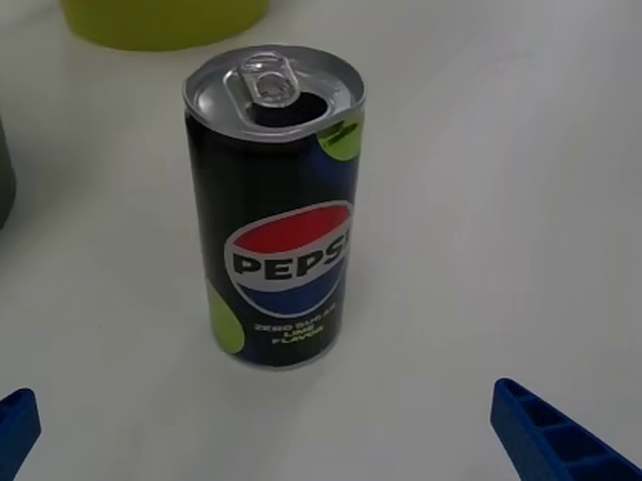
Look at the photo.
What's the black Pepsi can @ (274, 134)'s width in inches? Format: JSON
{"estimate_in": 1.9}

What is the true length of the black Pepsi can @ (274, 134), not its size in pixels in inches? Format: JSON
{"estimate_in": 4.3}

